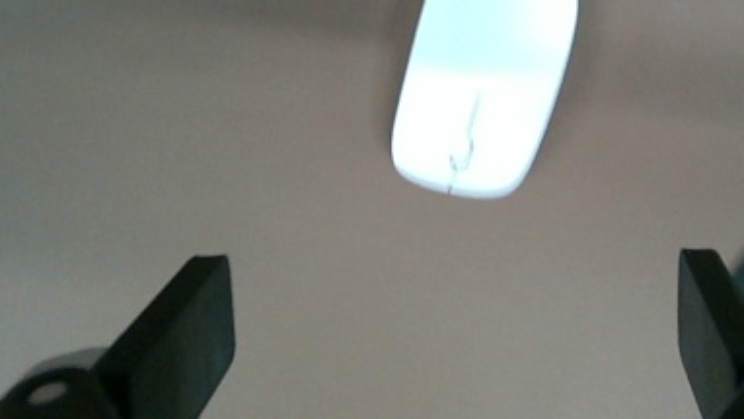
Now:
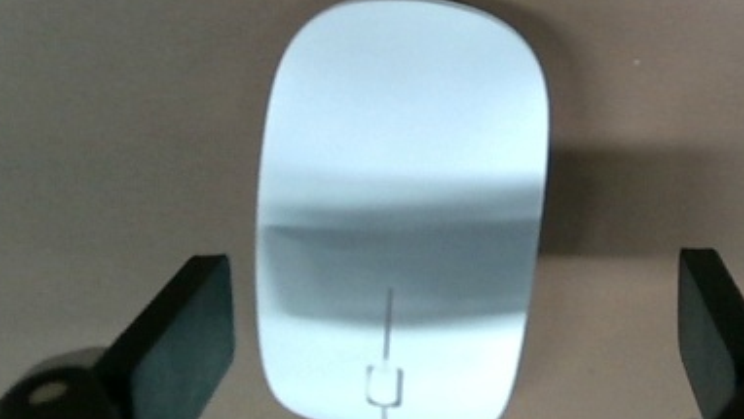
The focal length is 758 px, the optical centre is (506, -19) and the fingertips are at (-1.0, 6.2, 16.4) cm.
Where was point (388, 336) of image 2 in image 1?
[472, 118]
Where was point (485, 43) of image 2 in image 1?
out of view
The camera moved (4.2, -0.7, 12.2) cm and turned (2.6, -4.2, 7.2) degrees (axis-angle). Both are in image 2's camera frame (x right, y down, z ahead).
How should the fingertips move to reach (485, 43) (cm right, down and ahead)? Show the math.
Match in image 1: out of view, so can't triangulate
Depth by eye ≈ 15.7 cm
Right of the camera = (x − centre x) × depth ÷ focal length = (485 − 506) × 15.7 ÷ 758 = -0.4 cm
Down from the camera = (y − centre y) × depth ÷ focal length = (43 − (-19)) × 15.7 ÷ 758 = 1.3 cm
From the fingertips = (right, down, depth) − fingertips = (-0.4, 1.3, 15.7) − (-1.0, 6.2, 16.4) = (0.6, -4.9, -0.7) cm
Between the fingers? no
